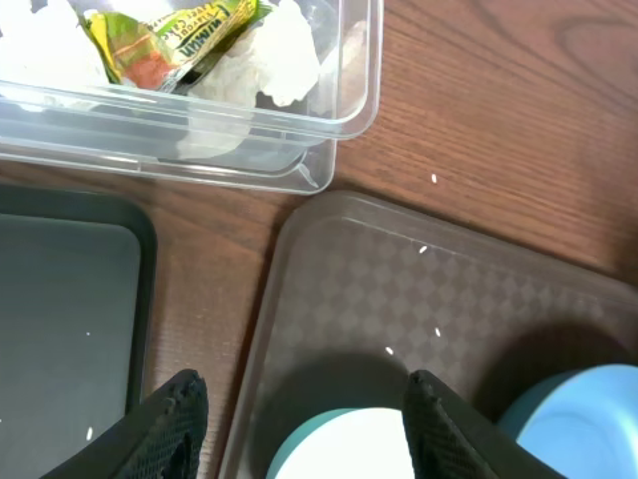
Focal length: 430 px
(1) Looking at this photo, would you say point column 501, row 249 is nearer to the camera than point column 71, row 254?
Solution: no
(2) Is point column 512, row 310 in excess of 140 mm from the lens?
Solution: yes
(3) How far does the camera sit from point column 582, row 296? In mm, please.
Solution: about 352 mm
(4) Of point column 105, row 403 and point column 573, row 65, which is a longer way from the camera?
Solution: point column 573, row 65
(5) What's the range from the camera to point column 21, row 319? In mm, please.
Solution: about 224 mm
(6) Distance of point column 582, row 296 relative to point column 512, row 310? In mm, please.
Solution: about 72 mm
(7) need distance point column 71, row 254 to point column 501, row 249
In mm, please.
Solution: about 289 mm
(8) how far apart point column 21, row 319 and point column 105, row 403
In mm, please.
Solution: about 64 mm
